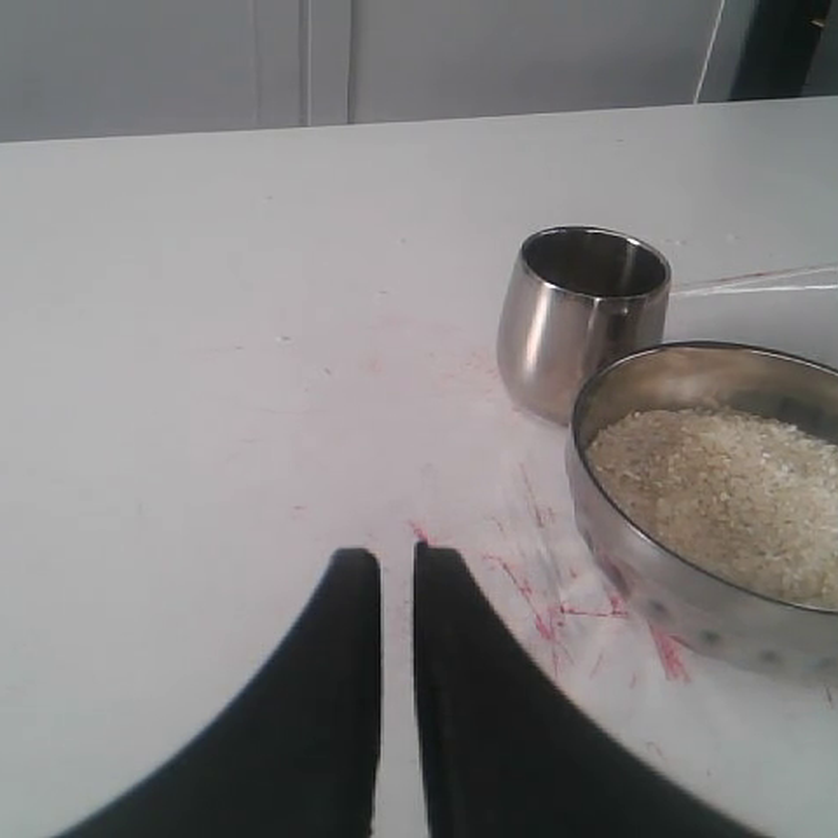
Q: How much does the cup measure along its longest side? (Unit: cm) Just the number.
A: 11.1
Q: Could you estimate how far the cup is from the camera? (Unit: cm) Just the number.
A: 42.7
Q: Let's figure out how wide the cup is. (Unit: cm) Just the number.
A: 7.8
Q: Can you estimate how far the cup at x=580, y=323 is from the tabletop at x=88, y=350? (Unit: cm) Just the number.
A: 28.2
